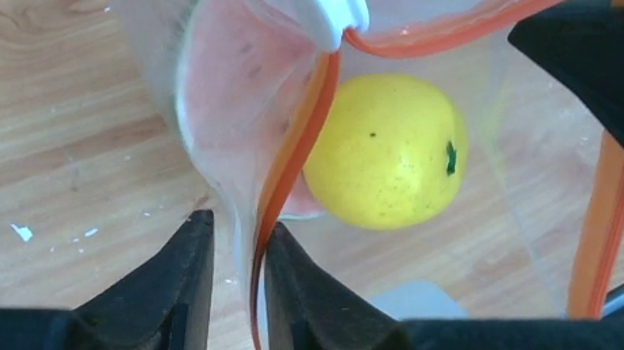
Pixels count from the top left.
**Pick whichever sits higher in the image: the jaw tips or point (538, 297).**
The jaw tips.

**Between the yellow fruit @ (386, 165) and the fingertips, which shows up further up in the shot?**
The yellow fruit @ (386, 165).

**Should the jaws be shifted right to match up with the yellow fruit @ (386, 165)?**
Yes.

